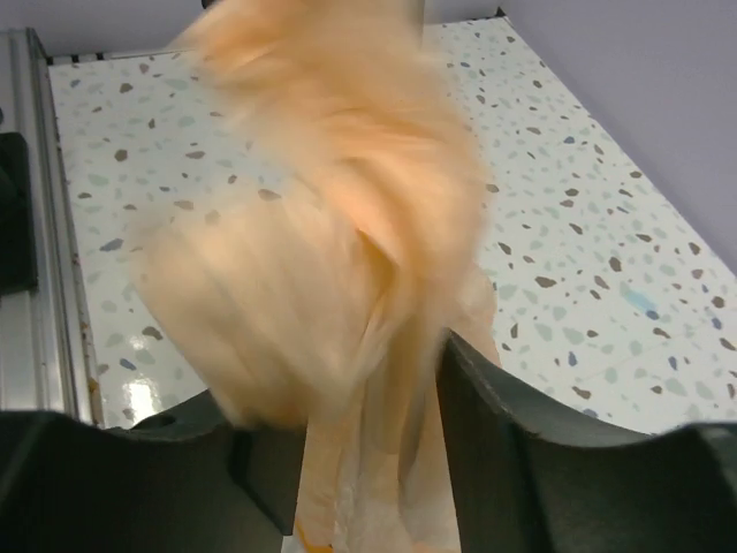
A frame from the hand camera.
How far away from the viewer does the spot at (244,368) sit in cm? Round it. Maybe 9 centimetres.
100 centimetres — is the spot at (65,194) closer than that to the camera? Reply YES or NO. YES.
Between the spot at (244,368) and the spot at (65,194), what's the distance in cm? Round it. Roughly 49 centimetres.
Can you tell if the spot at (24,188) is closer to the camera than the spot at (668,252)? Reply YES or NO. YES.
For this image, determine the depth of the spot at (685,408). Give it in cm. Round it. Close to 46 centimetres.
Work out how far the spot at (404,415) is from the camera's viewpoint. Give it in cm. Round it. Maybe 15 centimetres.
